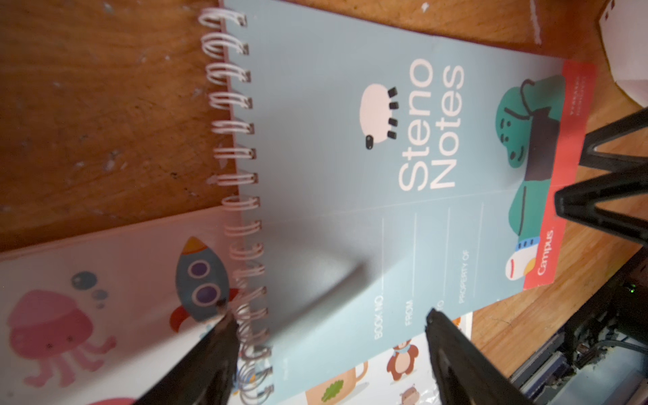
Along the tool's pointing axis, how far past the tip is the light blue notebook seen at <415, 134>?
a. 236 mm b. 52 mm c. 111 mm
b.

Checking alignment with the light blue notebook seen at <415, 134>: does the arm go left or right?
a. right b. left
a.

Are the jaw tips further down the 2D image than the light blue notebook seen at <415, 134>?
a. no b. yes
b.

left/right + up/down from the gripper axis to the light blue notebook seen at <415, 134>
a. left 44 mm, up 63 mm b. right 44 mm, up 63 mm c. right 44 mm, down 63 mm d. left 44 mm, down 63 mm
b.

